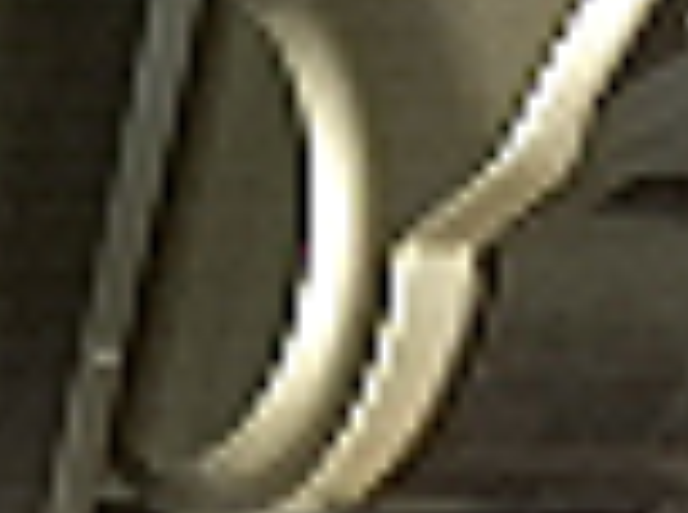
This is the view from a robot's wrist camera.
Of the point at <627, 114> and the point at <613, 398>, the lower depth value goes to the point at <627, 114>.
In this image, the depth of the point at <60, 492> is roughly 25 centimetres.
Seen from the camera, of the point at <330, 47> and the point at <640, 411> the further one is the point at <640, 411>.
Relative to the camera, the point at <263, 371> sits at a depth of 23 centimetres.
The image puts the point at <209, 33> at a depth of 24 centimetres.
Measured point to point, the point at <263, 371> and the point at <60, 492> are 6 centimetres apart.
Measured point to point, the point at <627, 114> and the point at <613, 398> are 7 centimetres apart.
